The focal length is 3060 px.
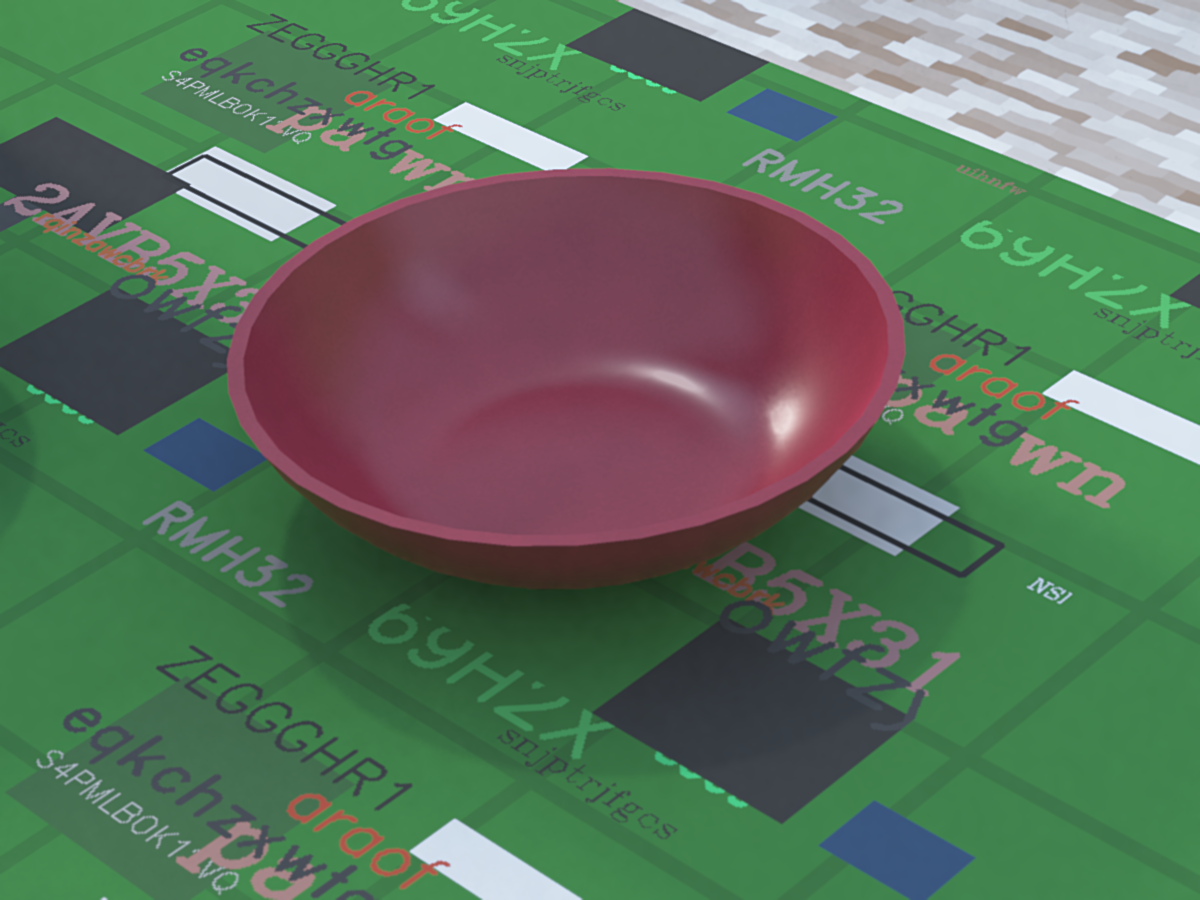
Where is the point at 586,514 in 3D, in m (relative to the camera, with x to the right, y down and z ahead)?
(-0.002, 0.012, 0.565)

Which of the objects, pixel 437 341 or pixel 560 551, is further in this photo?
pixel 437 341

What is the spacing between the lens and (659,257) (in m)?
0.608

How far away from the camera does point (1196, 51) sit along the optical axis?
7.017 ft

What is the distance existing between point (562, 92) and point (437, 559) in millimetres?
207

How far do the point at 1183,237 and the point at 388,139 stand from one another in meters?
0.179

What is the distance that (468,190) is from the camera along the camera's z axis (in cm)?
60.7

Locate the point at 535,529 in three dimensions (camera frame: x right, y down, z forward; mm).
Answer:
(-12, 15, 562)

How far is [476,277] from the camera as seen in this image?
608 millimetres

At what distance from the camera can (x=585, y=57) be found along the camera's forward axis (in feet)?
2.353

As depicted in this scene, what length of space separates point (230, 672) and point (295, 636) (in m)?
0.014

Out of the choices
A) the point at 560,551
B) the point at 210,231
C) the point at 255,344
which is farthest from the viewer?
the point at 210,231

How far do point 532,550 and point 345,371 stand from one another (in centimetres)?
9.0

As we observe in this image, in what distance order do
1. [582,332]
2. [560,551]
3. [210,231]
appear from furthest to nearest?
1. [210,231]
2. [582,332]
3. [560,551]

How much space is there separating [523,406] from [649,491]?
3.8cm

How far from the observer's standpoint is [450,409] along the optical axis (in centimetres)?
59.5

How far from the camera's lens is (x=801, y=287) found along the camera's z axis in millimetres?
590

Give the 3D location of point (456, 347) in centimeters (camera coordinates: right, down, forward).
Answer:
(-2.8, -2.0, 60.3)

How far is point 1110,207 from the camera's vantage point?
65.3cm

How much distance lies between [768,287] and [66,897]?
0.188 metres

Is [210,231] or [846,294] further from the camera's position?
[210,231]

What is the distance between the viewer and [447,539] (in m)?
0.514
